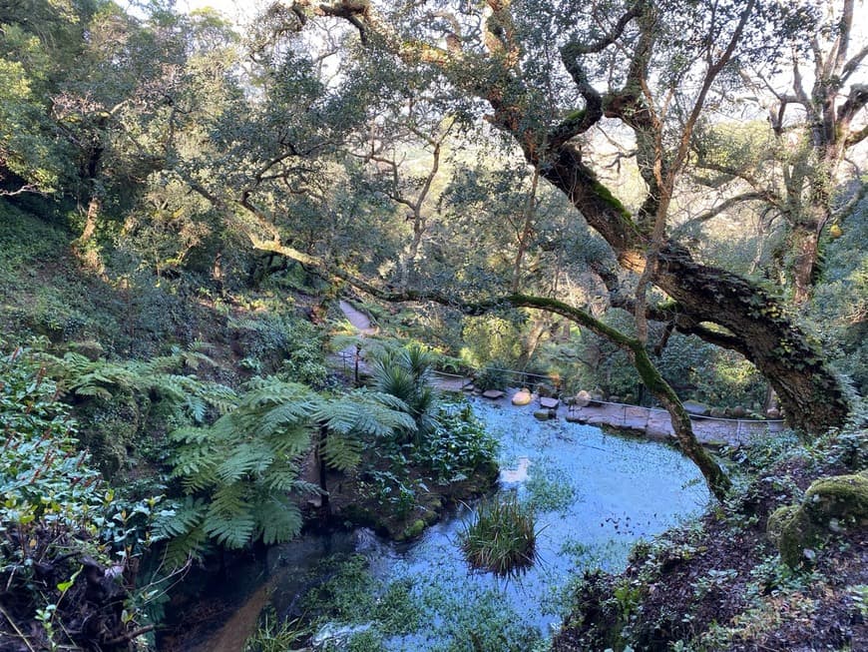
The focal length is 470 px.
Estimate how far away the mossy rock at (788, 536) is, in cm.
242.0
